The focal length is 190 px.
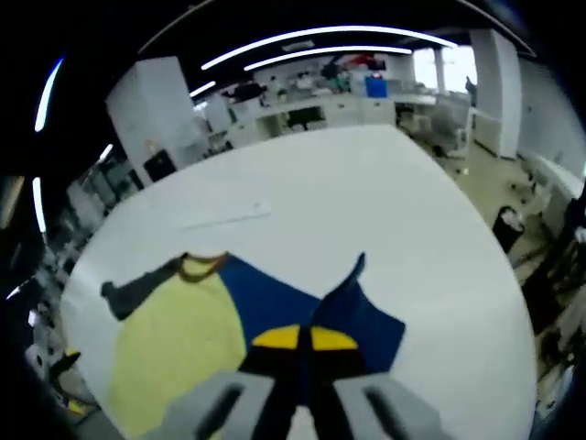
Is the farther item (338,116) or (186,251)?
(338,116)

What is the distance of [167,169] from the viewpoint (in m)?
2.040

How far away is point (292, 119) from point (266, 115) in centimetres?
69.6

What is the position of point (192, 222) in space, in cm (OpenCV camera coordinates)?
(-30.1, -4.5, 47.6)

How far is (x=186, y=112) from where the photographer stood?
7.119ft

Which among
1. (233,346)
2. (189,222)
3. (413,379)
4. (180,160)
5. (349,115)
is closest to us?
(413,379)

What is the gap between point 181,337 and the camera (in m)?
0.234

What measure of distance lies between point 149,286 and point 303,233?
37.1 centimetres

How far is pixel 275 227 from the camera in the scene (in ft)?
1.226

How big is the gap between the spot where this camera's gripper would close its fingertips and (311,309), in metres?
0.115

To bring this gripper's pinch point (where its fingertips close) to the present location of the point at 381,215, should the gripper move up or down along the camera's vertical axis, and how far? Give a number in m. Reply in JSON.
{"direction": "up", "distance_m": 0.097}

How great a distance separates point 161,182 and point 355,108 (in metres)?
1.972

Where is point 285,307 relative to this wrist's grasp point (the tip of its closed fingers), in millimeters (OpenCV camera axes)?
(-32, 37, 119)

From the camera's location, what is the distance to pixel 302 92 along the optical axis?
8.833ft

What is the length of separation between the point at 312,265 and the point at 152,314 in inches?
13.01

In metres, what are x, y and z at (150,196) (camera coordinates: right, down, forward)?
(-0.873, -0.244, 0.849)

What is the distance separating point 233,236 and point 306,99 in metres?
2.877

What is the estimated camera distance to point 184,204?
580 millimetres

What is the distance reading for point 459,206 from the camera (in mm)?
296

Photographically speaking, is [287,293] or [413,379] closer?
[413,379]

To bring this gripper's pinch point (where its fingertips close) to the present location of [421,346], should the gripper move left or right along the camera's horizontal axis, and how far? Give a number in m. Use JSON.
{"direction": "right", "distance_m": 0.131}

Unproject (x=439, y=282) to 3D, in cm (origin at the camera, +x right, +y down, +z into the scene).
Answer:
(19.4, 6.2, 21.4)

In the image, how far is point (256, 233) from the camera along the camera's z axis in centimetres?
37.5

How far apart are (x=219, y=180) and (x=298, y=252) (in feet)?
1.636

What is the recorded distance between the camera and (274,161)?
62.8cm

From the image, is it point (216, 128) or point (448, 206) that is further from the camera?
point (216, 128)

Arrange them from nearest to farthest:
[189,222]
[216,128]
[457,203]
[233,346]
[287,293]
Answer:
[233,346], [287,293], [457,203], [189,222], [216,128]
